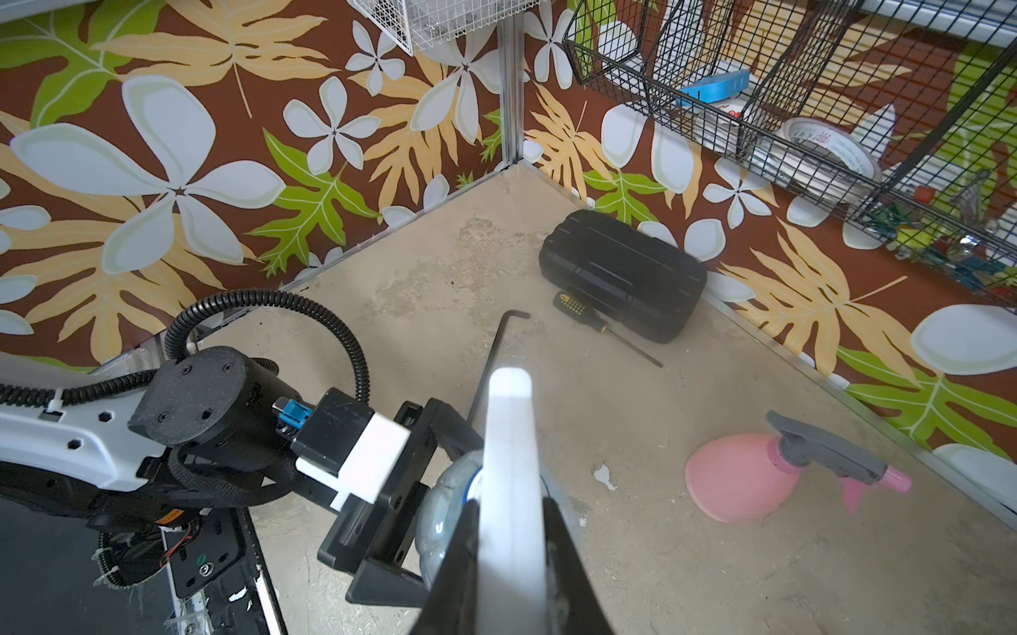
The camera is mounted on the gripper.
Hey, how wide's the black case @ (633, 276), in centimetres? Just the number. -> 14.2
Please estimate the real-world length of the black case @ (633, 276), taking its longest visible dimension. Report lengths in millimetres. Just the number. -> 241
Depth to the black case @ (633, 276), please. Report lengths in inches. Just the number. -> 21.4
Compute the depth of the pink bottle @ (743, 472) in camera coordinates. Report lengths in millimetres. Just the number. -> 362
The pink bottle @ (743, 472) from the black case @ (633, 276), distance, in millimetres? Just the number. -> 278
